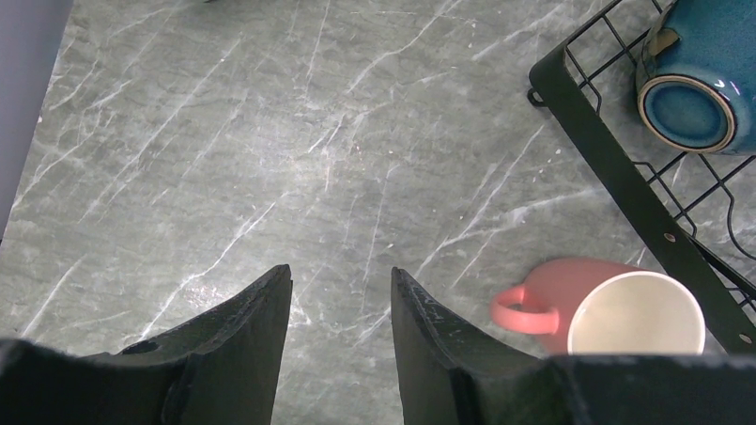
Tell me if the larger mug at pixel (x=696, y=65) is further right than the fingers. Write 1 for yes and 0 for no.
1
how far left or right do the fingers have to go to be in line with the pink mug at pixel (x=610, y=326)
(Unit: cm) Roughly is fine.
Should be 20cm to the right.
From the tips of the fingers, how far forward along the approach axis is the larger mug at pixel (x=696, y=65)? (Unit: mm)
Around 141mm to go.
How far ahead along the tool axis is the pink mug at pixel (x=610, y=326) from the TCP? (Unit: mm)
Approximately 58mm.
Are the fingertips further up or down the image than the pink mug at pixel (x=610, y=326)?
The fingertips are further up in the image.
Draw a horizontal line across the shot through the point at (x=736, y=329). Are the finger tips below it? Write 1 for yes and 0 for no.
0.
